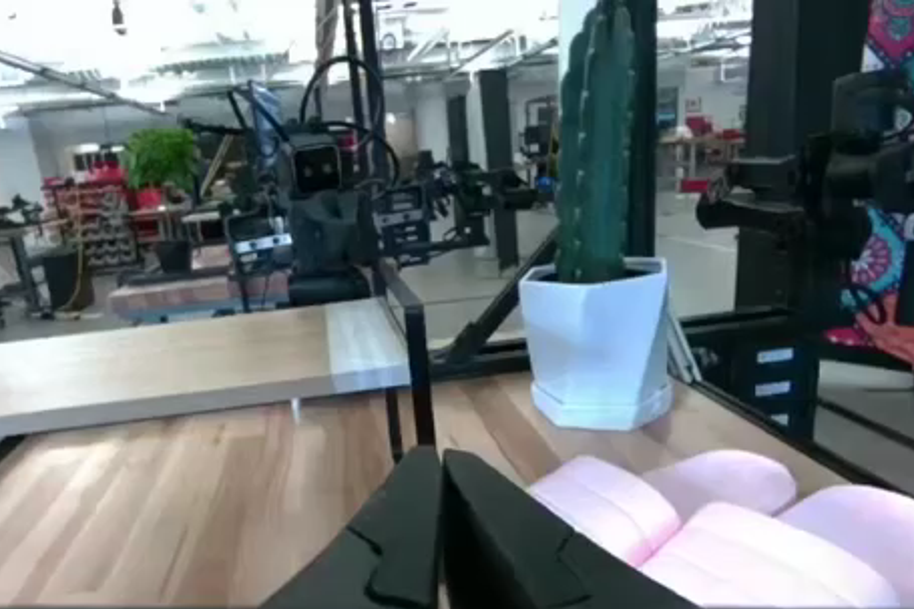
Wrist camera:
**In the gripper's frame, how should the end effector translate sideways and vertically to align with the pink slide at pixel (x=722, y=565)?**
0.150 metres right; 0.142 metres down

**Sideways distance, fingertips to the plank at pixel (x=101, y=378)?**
0.190 metres left

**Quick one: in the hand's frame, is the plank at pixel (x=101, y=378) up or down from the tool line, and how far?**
0.088 metres down

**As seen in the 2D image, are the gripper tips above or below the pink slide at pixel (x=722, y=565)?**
above

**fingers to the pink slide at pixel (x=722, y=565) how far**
0.266 metres

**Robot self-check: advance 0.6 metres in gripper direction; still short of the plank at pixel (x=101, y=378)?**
no

